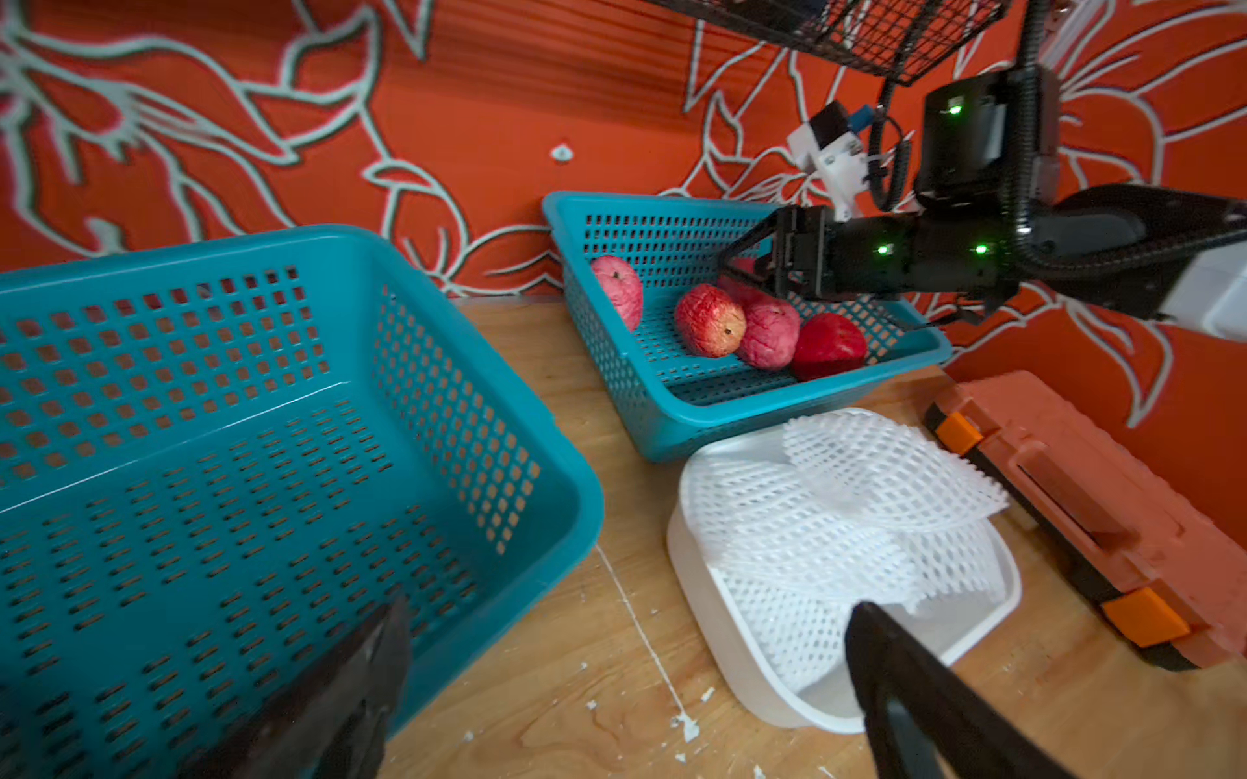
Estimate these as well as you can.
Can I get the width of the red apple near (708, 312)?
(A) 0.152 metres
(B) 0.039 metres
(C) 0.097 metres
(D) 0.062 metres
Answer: (D) 0.062 metres
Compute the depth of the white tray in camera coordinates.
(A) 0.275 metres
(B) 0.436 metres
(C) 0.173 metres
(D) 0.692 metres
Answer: (A) 0.275 metres
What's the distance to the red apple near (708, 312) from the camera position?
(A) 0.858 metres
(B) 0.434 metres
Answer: (B) 0.434 metres
